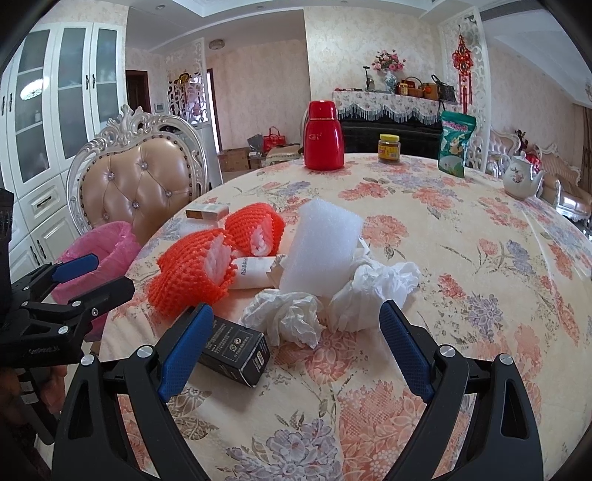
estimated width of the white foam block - 5.7 centimeters
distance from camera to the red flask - 66.3 centimeters
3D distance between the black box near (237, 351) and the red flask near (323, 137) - 66.9 centimeters
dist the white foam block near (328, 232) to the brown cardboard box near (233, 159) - 417.7 centimeters
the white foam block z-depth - 20.0 centimeters
